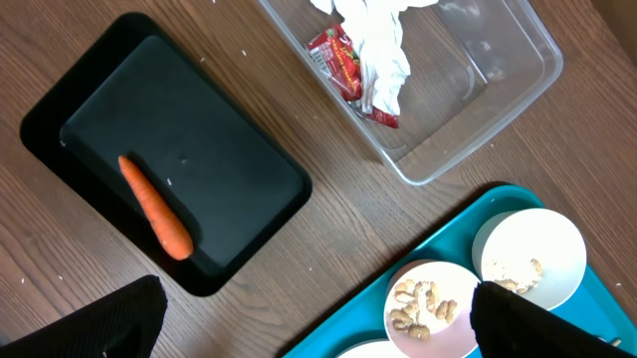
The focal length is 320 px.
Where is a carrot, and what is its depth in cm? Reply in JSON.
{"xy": [169, 229], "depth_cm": 36.3}
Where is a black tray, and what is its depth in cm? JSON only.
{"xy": [133, 104], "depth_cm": 36.8}
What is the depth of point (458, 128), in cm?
38.9
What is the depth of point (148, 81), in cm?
36.6
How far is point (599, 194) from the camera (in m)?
0.408
